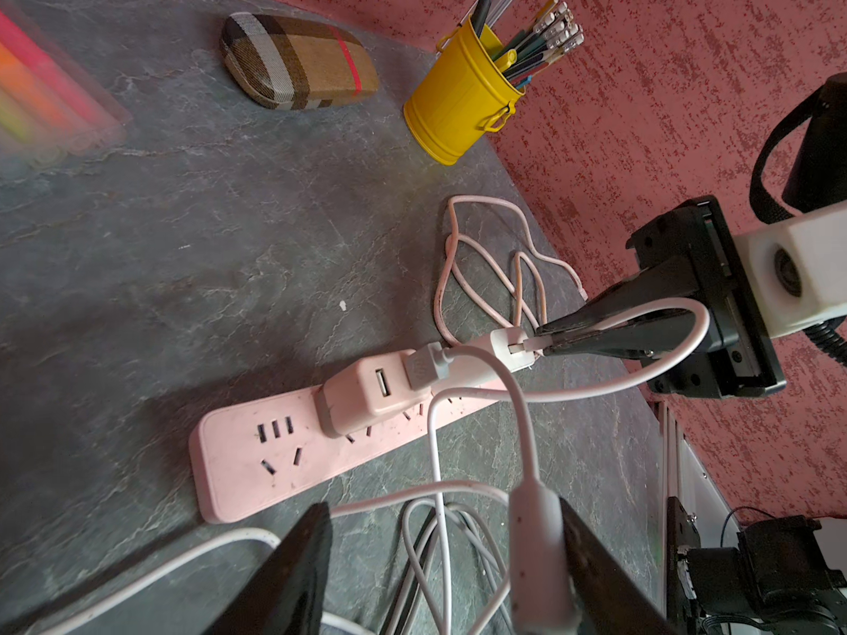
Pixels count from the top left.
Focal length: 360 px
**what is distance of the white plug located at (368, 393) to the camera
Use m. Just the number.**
0.156

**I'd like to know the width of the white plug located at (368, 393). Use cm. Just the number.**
2.7

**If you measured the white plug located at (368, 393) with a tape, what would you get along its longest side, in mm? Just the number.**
49

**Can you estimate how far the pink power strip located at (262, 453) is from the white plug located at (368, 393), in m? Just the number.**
0.055

